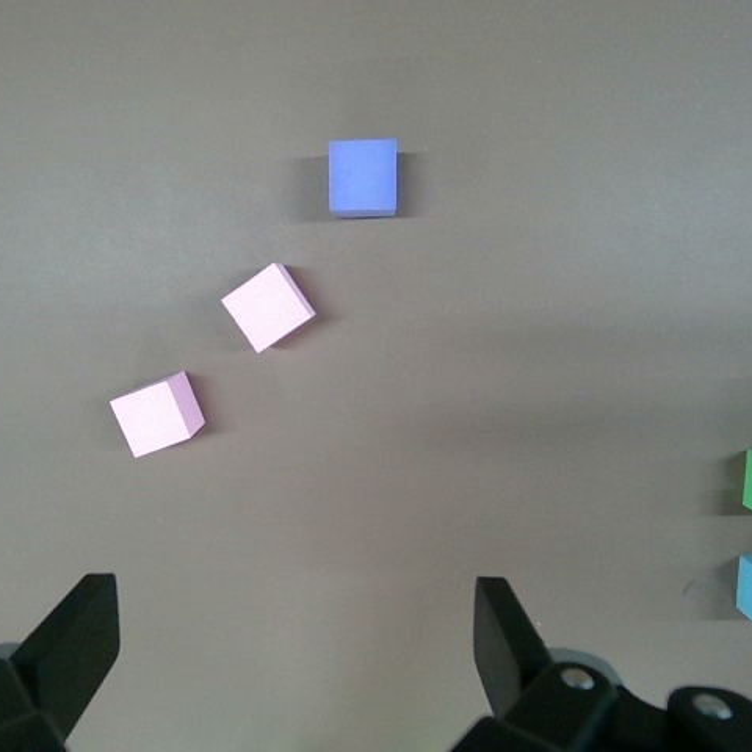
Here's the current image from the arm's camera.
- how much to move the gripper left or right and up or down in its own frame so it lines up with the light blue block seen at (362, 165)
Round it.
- Right by 0.03 m; up by 0.22 m.
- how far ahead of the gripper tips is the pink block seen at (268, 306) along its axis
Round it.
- 0.40 m.
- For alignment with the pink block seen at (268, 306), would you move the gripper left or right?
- Left.
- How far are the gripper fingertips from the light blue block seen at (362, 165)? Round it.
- 0.45 m.
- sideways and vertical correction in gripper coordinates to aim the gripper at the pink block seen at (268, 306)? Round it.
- Left by 0.05 m; up by 0.10 m.
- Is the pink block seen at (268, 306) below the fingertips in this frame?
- No.
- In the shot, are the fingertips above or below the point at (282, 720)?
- Above.
